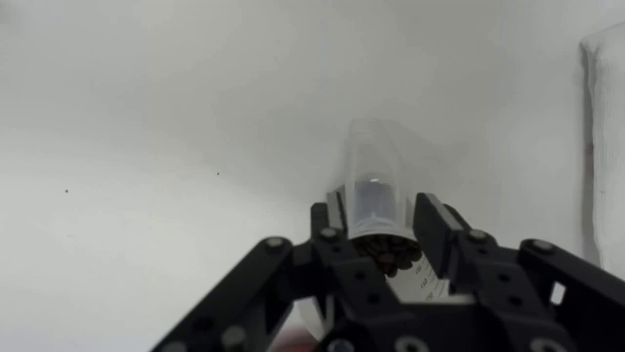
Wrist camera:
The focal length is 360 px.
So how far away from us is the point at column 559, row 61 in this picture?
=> 21.3 centimetres
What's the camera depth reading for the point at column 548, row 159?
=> 23.7 centimetres
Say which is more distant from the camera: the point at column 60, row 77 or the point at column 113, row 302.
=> the point at column 113, row 302
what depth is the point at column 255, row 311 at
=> 9.6 centimetres
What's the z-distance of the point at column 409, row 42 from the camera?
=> 21.4 centimetres
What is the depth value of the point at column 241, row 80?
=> 22.9 centimetres
